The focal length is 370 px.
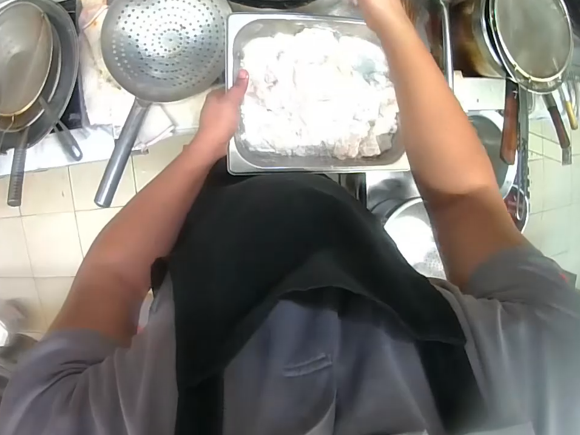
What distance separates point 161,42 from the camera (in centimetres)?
64.8

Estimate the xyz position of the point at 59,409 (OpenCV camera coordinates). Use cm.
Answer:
(-14.4, 13.0, 18.4)

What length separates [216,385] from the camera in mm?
212

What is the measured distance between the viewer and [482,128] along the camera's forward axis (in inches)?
41.97

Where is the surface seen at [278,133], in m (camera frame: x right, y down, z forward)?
(-0.019, -0.145, 0.640)

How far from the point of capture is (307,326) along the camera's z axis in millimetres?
264

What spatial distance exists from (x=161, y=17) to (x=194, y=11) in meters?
0.066

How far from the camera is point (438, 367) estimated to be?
213 mm

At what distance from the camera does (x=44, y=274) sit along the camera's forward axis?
54.85 inches

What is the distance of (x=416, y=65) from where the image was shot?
398 mm

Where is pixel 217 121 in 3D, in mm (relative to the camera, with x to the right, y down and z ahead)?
(-106, -141, 532)

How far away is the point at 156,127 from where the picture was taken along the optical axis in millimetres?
653

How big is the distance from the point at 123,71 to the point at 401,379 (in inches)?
26.82

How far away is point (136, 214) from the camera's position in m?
0.440
